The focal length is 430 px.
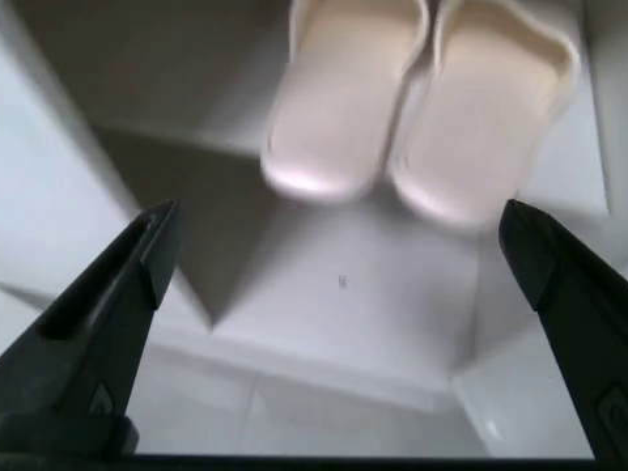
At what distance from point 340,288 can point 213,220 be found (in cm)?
16.6

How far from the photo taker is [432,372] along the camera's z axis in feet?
1.349

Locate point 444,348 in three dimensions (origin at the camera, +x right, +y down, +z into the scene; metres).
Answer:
(0.128, 0.112, 0.419)

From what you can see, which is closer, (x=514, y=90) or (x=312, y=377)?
(x=514, y=90)

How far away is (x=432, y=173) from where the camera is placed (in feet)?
0.738

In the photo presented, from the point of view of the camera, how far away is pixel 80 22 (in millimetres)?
329

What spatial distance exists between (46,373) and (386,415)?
0.536m

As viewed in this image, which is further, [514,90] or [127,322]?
[514,90]

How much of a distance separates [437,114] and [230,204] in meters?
0.308

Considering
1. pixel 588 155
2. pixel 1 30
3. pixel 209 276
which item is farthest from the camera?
pixel 209 276

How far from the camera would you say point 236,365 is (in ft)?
1.864

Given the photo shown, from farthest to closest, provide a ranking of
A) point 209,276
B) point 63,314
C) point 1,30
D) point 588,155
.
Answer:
point 209,276
point 588,155
point 1,30
point 63,314

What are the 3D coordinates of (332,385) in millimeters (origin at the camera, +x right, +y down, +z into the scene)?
(24, 195, 555)

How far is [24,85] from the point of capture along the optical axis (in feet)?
0.495

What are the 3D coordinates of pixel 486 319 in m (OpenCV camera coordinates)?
(0.165, 0.081, 0.407)

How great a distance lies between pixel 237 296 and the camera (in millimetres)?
451

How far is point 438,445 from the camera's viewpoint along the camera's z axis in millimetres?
529

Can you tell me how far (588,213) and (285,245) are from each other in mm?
308

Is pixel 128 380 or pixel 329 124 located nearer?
pixel 128 380

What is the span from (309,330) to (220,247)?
0.446 ft

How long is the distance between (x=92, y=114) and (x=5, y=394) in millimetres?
278

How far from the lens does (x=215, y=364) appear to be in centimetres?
57.0

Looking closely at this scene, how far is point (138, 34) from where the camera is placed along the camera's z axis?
1.055ft
